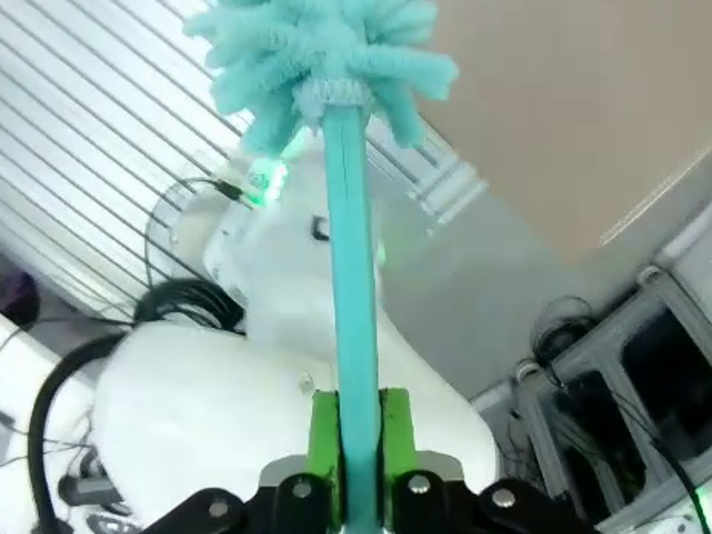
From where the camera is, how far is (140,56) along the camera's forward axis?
0.514 metres

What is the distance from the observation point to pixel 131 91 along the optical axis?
0.532 meters

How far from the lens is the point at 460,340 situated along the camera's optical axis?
1448 mm

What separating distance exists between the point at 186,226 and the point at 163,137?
0.345ft

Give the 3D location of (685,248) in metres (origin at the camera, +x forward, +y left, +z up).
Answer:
(1.243, -0.825, 0.044)

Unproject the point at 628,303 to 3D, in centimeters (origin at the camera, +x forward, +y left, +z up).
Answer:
(132.9, -70.1, -9.4)

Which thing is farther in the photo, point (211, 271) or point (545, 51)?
point (211, 271)

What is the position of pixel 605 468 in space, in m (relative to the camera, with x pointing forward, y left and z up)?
(1.189, -0.597, -0.474)

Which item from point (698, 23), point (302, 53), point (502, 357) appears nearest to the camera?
point (302, 53)

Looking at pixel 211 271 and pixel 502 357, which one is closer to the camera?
pixel 211 271

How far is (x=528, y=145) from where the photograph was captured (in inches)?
17.36

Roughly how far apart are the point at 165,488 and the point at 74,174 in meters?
0.431

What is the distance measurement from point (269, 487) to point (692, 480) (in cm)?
106.4

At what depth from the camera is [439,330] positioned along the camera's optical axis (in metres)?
1.429

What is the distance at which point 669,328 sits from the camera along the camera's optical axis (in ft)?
3.974

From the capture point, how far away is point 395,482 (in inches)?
4.09

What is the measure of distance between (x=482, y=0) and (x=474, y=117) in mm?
93

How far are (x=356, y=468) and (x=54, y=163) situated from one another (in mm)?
573

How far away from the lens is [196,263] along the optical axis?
62.1cm

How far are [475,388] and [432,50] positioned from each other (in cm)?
127.5

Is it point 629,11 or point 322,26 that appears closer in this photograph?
point 322,26

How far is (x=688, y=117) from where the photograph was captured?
16.41 inches

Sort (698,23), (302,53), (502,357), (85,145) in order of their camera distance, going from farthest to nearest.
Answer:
(502,357) → (85,145) → (698,23) → (302,53)
